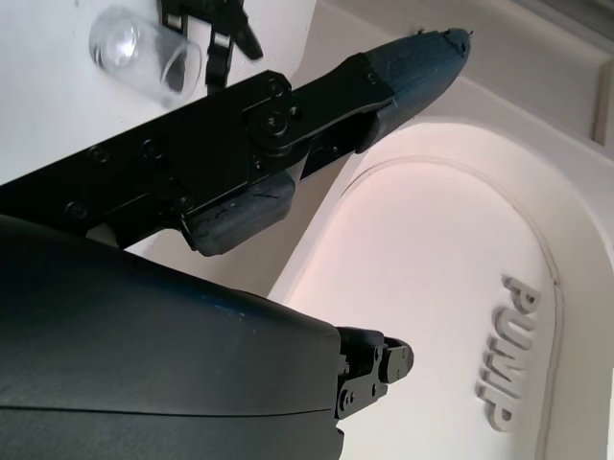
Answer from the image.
Q1. What depth would a depth sensor at the camera report for the point at (132, 57)? Use meters.
A1. 0.380

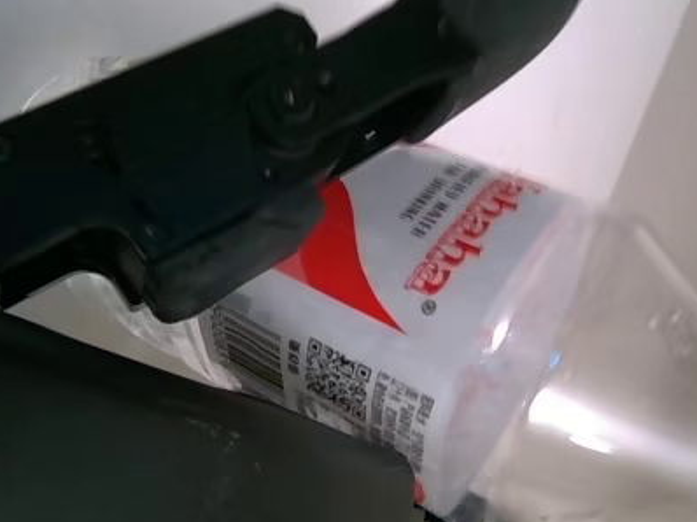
Q2. What depth would a depth sensor at the camera report for the point at (4, 493)? Use meters.
A2. 0.053

